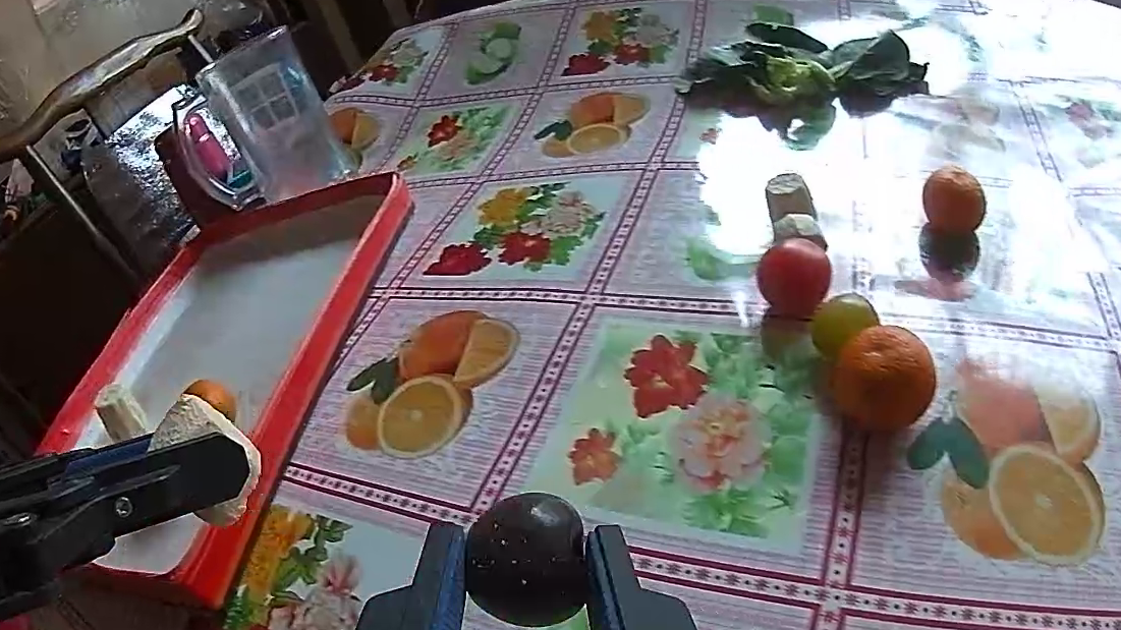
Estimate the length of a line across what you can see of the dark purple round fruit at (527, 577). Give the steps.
True size ≈ 2.7 cm
Edge pixels: (527, 493), (527, 627)
Size in the image = 627 - 493 = 134 px
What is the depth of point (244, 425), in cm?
30.6
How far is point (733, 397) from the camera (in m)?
0.226
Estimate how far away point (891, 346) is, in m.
0.180
